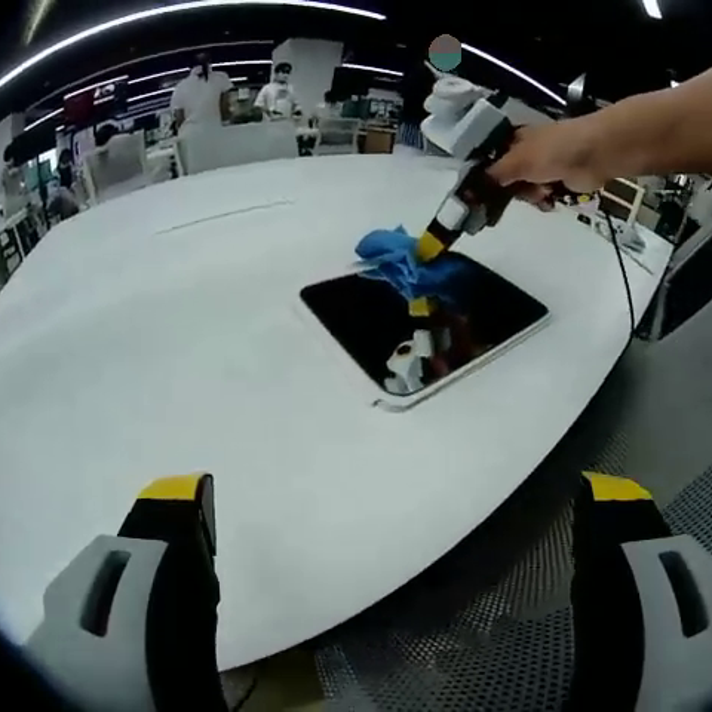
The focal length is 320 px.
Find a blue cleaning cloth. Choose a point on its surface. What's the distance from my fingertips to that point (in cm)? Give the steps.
Where the fingertips would meet: pixel (384, 479), depth ≈ 12.4 cm
Blue cleaning cloth: pixel (389, 251), depth ≈ 34.1 cm
Ahead = object depth - fingertip depth = 34.1 - 12.4 = 21.7 cm
Right of the fingertips ≈ 0.1 cm
Down from the fingertips ≈ -17.0 cm
Distance = sqrt(ahead^2 + right^2 + down^2) = sqrt(21.7^2 + 0.1^2 + (-17.0)^2) = 27.6 cm
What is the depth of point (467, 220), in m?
0.276
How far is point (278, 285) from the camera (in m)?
0.324
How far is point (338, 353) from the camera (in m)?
0.252
